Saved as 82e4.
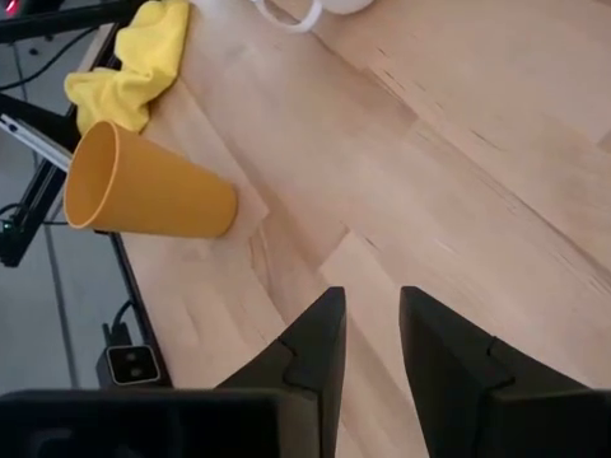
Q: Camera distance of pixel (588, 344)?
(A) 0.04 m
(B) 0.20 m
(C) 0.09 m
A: (B)
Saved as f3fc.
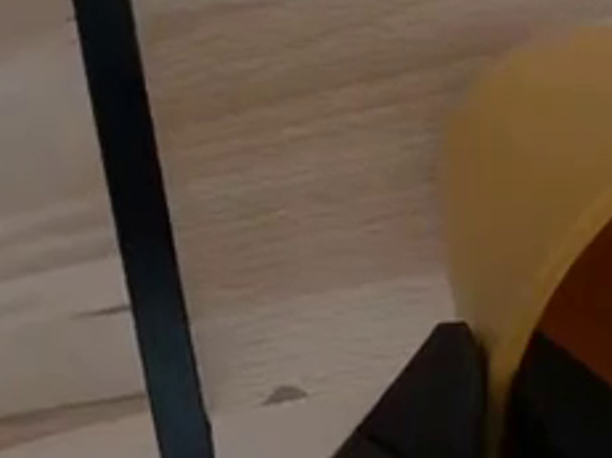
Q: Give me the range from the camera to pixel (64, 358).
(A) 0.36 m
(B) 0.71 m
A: (A)
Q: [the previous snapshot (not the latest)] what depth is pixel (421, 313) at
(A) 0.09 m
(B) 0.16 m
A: (A)
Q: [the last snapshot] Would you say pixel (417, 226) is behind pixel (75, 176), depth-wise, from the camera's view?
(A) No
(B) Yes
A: (A)
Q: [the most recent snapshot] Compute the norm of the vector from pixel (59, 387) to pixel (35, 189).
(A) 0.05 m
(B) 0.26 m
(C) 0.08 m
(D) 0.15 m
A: (C)
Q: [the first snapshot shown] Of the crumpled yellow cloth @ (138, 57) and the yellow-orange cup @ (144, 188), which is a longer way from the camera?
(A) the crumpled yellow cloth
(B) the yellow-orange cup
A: (A)
